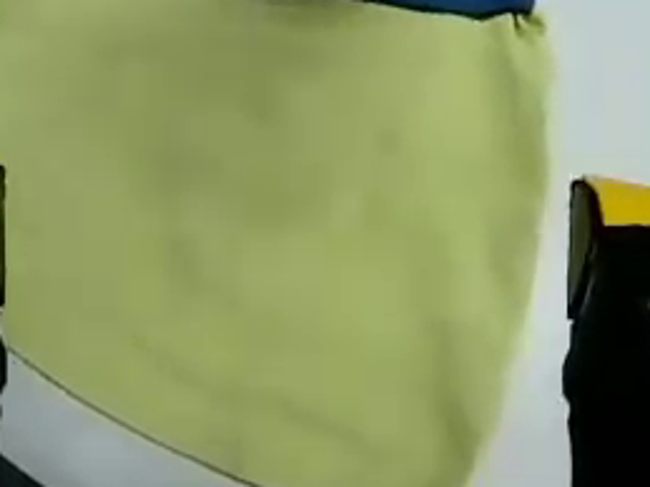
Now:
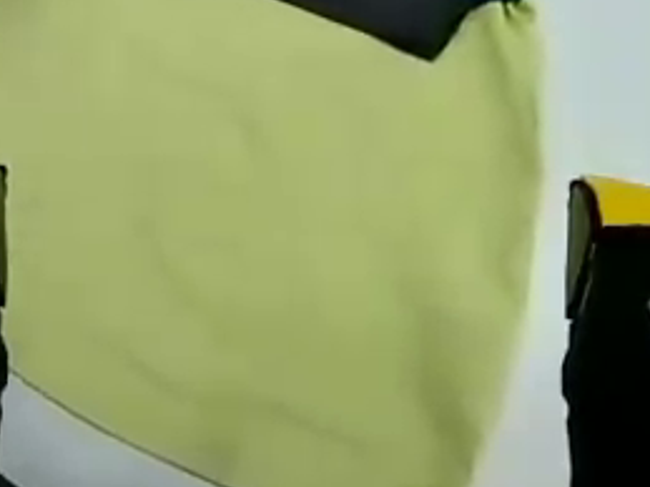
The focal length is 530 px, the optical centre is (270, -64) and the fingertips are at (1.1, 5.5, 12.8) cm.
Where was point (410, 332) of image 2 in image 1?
[416, 329]
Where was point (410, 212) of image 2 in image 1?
[418, 212]
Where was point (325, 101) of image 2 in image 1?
[339, 102]
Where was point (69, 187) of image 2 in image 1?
[85, 180]
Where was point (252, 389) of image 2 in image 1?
[261, 380]
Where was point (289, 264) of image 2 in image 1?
[300, 260]
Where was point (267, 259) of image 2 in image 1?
[278, 255]
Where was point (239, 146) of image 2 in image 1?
[255, 144]
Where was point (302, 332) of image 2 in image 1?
[311, 326]
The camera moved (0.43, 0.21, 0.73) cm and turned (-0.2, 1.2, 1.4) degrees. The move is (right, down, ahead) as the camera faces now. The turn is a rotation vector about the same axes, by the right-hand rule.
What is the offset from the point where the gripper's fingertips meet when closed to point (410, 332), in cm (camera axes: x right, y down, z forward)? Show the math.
In image 1: (416, 329)
Lens distortion: significant, but it mostly cancels in the depth
Without the rotation = (416, 329) rotated by (0.2, -1.2, -1.4) degrees = (413, 320)
Parallax in y = 320 - 332 = -12 px
Pixels from centre = 320 - (-64) = 384 px
Depth = (focal length * move down - pixels from centre * move ahead) / parallax = (530 * 0.21 - 384 * 0.73) / (-12) = (111.3 - 280.32) / (-12) = -169.02 / (-12) = 14.1 cm
Right of the camera: about 4.8 cm
Down from the camera: about 13.7 cm
Offset = (right, down, depth) - fingertips = (4.8, 13.7, 14.1) - (1.1, 5.5, 12.8) = (3.7, 8.2, 1.3) cm
Would closing now pinch that exact spot? no
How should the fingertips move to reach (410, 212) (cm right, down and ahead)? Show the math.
In image 1: (418, 212)
Lens distortion: too large to triangulate
Depth: about 17.3 cm
Right of the camera: about 5.2 cm
Down from the camera: about 10.2 cm
Offset = (right, down, depth) - fingertips = (5.2, 10.2, 17.3) - (1.1, 5.5, 12.8) = (4.1, 4.7, 4.5) cm
Would closing now pinch that exact spot? no
